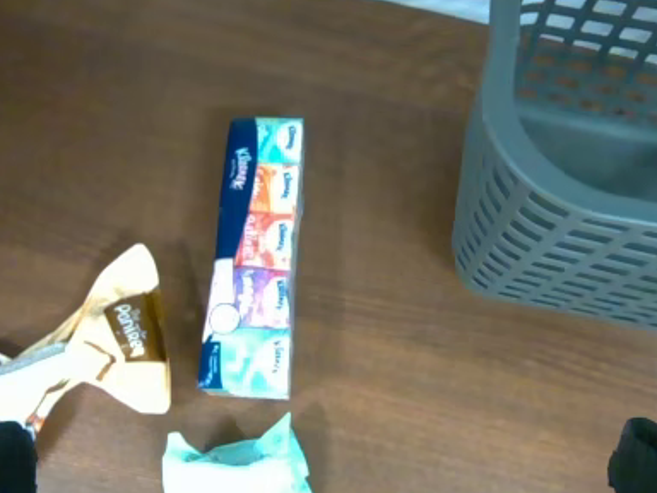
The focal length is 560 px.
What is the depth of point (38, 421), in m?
0.464
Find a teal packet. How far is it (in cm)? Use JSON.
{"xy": [255, 468], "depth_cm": 43.4}
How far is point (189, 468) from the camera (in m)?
0.433
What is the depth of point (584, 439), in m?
0.508
